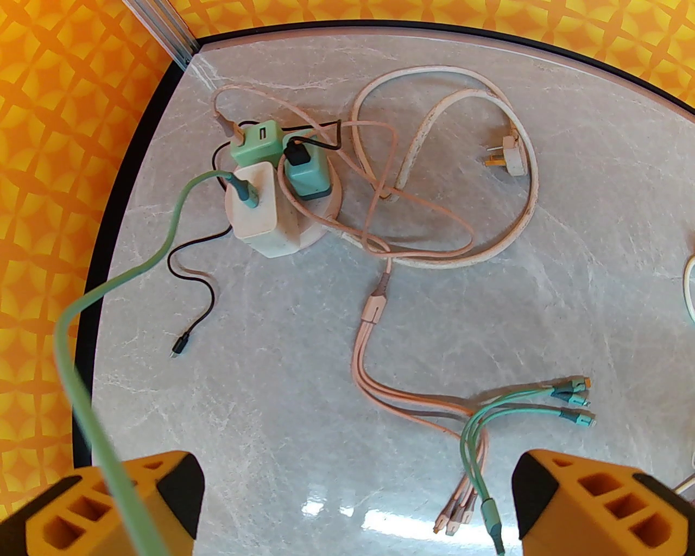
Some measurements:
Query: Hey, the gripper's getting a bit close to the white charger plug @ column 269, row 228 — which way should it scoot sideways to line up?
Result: Left
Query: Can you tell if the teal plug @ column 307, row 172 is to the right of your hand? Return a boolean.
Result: False
